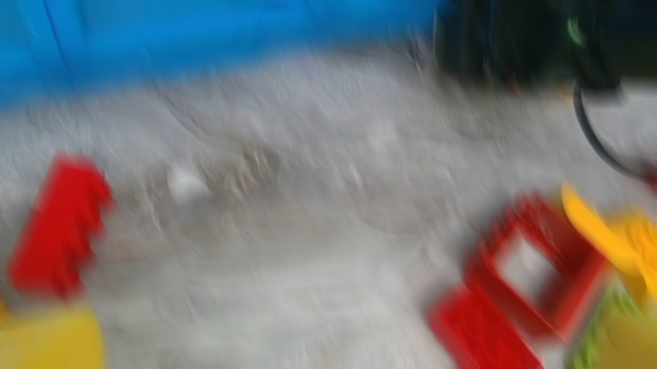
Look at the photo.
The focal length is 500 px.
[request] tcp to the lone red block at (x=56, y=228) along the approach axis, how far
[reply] Only counting the approach direction, the lone red block at (x=56, y=228) is forward of the fingertip plane by 12.6 cm.
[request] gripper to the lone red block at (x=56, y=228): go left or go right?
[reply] To bring the tool in line with the lone red block at (x=56, y=228), nudge it left.
